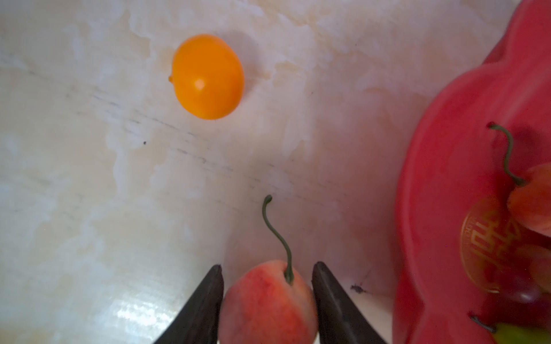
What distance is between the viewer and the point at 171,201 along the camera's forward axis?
100 mm

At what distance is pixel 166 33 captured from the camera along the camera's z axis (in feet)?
0.335

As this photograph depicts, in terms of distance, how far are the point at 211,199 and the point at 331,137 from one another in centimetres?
7.7

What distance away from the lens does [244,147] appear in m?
0.107

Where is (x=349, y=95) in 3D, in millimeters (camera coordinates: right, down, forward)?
(50, -39, 118)

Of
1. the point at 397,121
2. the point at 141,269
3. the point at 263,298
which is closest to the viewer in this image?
the point at 263,298

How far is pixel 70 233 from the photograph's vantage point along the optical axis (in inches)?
3.61

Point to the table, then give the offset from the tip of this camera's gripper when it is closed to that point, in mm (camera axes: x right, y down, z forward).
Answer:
[89,208], offset (-85, -30, -1)

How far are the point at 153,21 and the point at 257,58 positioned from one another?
0.056 meters

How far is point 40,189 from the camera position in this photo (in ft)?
0.297

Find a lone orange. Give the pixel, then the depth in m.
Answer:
[209,77], 0.078 m

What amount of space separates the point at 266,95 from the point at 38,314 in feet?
0.482

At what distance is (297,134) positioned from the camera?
0.112 m

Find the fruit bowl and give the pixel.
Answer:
[447,149]

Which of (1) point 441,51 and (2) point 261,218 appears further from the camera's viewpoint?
(1) point 441,51

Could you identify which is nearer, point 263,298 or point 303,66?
point 263,298

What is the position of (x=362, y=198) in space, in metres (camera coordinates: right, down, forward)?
(0.057, 0.020, 0.117)

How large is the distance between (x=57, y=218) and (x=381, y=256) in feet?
0.567

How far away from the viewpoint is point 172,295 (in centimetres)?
9.8

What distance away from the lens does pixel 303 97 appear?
113 mm
